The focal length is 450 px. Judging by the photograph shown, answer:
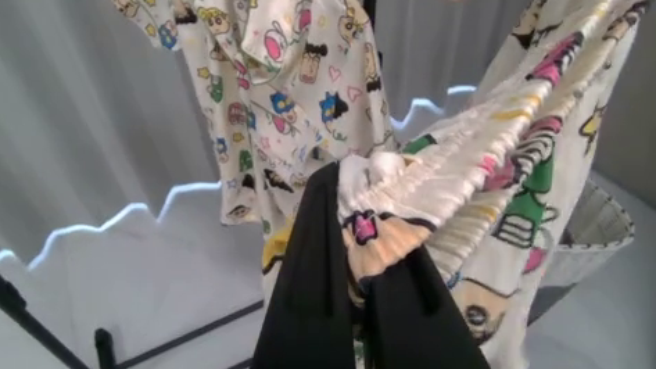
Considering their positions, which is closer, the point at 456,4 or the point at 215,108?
the point at 215,108

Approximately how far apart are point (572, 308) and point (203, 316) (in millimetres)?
1005

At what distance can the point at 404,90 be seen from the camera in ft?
5.704

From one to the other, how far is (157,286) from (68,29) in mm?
724

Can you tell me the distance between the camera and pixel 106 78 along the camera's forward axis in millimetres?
1154

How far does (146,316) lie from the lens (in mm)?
1226

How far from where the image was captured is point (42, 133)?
116.6cm

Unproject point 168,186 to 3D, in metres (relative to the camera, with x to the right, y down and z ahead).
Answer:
(-0.537, 0.007, 1.488)

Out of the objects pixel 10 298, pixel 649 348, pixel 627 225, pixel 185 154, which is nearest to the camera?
pixel 10 298

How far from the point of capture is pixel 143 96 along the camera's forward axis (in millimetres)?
1240

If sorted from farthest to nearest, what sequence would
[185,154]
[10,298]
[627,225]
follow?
1. [185,154]
2. [627,225]
3. [10,298]

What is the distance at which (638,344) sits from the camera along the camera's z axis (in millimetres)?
1178

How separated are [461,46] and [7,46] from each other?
145.7cm

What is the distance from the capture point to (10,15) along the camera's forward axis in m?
0.959

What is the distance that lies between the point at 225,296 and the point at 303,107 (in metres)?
0.797

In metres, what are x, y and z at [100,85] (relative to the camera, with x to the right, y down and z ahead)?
(-0.602, -0.262, 1.159)

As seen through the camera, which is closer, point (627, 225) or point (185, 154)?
point (627, 225)

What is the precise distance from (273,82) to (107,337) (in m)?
0.919

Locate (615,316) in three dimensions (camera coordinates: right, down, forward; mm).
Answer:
(764, 354, 1231)

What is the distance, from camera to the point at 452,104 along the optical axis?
6.291ft

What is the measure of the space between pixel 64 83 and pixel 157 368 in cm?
76.6

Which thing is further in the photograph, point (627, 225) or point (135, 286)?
point (135, 286)

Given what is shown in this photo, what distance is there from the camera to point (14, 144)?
1.150 m
